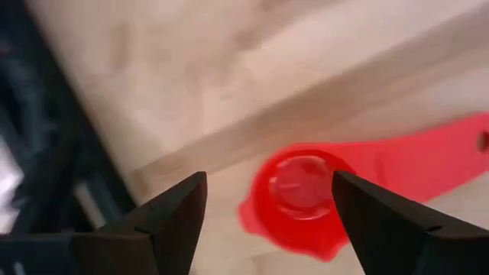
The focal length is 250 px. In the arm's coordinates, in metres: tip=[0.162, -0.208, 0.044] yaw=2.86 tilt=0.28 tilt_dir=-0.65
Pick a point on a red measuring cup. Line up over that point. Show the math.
Red measuring cup: at (299, 198)
Spot straight below the gripper: (282, 152)
Error right in the picture ≈ 0.012 m
Error up in the picture ≈ -0.027 m
Picture right, in the arm's axes = (cos(yaw), sin(yaw)) = (cos(2.86), sin(2.86)) = (-0.961, 0.278)
Picture up, in the arm's axes = (-sin(yaw), cos(yaw)) = (-0.278, -0.961)
Move = error right × picture right + error up × picture up = 0.012 × (-0.961, 0.278) + (-0.027) × (-0.278, -0.961) = (-0.004, 0.029) m
Goal = tip + move = (0.162, -0.208) + (-0.004, 0.029) = (0.158, -0.179) m
Length of the move = √((-0.004)² + 0.029²) = 0.029 m
Lined up before the move (within 0.02 m)? 0.029 ≥ 0.02, so no
